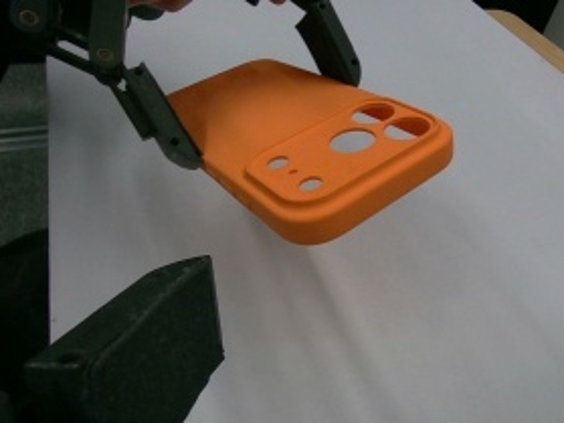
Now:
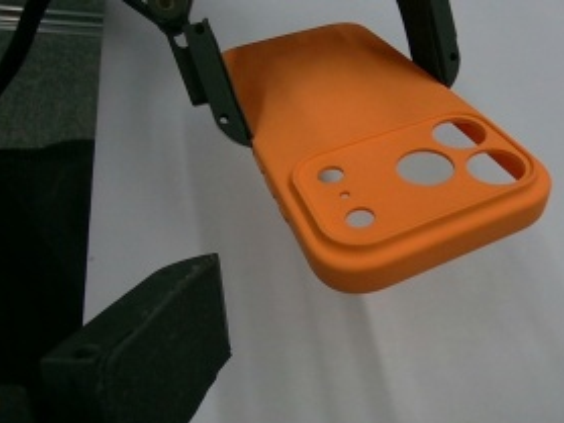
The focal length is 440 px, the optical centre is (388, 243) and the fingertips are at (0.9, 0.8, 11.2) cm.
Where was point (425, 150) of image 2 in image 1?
[349, 130]
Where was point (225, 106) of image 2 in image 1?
[173, 130]
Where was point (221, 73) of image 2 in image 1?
[164, 104]
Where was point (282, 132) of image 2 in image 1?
[228, 144]
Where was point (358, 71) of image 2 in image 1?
[280, 91]
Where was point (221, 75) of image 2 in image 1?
[164, 105]
